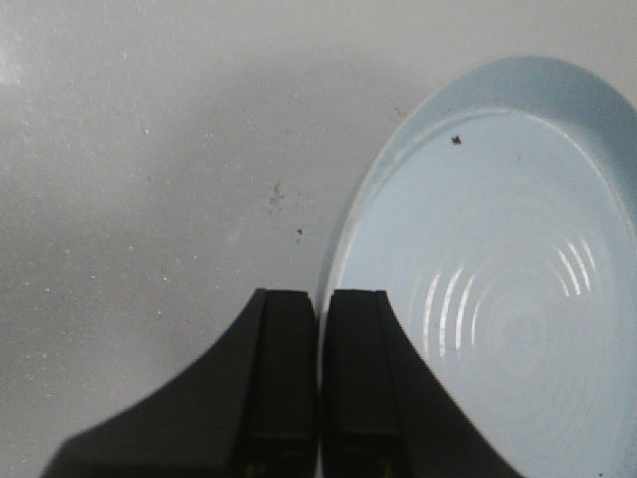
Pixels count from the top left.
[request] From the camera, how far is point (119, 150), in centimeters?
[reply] Roughly 16.9 cm from the viewpoint.
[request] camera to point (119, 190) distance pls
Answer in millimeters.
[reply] 167 mm, roughly.
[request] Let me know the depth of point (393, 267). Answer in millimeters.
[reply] I'd estimate 148 mm.
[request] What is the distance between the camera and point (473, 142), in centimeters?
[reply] Somewhere near 16.2 cm.
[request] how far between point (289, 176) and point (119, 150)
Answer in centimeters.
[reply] It's about 6.1 cm.
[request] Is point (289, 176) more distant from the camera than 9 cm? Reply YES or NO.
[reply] YES.
